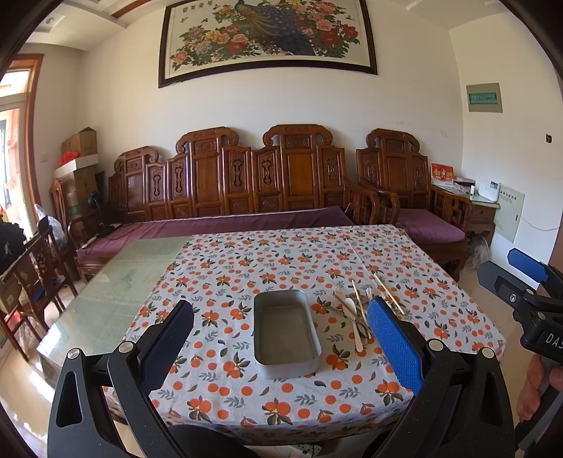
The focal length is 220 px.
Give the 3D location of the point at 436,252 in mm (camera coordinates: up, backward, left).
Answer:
(-76, -1089, -957)

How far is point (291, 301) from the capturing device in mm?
529

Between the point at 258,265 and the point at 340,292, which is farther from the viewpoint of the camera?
the point at 258,265

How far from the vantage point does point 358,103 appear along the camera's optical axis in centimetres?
140.8

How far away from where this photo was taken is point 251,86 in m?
1.356

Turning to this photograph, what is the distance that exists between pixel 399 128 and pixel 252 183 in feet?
4.381

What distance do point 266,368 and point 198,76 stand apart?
1903mm

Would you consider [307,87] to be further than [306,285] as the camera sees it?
Yes

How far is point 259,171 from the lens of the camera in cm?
155.3

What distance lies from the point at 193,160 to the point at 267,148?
0.590 meters

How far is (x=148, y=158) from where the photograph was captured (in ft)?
4.960

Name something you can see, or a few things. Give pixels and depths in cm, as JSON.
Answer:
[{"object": "empty grey metal tray", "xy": [286, 331], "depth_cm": 46.1}]

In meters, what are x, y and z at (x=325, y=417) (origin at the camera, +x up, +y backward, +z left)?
(-0.300, -0.269, -0.075)

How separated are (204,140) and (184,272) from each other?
1.210 metres

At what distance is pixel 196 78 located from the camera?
4.234 feet

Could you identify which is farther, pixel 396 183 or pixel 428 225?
pixel 396 183

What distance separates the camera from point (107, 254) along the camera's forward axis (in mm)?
1104

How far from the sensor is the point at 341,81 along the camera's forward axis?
133.5 centimetres
